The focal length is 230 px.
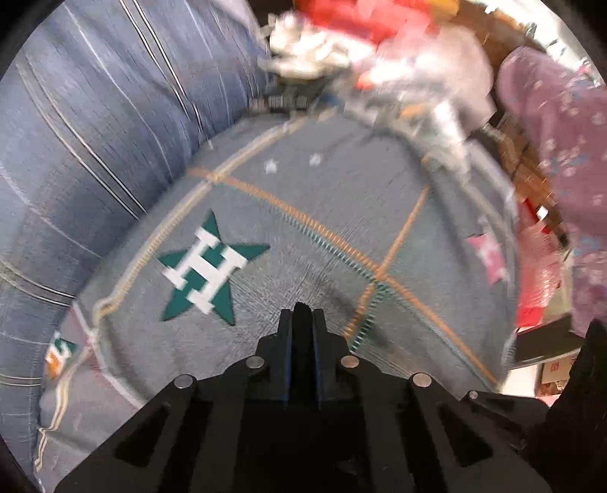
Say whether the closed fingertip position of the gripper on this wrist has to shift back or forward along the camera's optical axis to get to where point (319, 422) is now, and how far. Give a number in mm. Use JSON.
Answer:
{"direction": "back", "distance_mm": 76}

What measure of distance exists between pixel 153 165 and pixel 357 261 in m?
0.267

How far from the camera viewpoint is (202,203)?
22.9cm

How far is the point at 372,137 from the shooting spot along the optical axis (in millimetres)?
270

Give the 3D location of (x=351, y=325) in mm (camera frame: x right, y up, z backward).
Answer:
(37, -53, -166)

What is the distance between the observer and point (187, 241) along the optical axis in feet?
0.671

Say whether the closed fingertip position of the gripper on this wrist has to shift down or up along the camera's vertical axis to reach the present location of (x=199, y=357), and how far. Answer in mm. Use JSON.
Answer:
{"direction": "down", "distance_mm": 44}

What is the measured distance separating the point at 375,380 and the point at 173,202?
0.878 feet

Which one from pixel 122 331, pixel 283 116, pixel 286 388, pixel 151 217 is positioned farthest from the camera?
pixel 283 116

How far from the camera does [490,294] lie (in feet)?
0.590

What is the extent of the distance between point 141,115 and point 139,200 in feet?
0.357

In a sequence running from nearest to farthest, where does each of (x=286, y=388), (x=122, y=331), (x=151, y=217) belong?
(x=286, y=388) → (x=122, y=331) → (x=151, y=217)

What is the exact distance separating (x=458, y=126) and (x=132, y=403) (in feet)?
1.552

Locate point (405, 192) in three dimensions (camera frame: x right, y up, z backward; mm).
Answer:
(111, 66, -227)

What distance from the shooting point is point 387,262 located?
0.190m

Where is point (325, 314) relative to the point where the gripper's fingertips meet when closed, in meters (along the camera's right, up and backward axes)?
(0.018, -0.010, -0.039)

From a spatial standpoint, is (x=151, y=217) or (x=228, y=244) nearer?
(x=228, y=244)

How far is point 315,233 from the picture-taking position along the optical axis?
0.202 meters

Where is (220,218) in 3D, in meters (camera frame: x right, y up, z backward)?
(-0.079, 0.035, -0.215)

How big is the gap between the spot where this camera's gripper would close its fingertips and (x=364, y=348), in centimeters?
6.4

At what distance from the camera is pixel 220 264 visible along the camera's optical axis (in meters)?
0.190

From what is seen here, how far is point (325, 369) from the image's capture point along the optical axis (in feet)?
0.246

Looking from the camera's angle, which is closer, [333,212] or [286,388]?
[286,388]

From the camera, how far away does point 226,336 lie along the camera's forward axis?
16.2cm

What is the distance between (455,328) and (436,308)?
2.8 centimetres

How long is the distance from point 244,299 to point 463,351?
0.637 feet

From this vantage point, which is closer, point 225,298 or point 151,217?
point 225,298
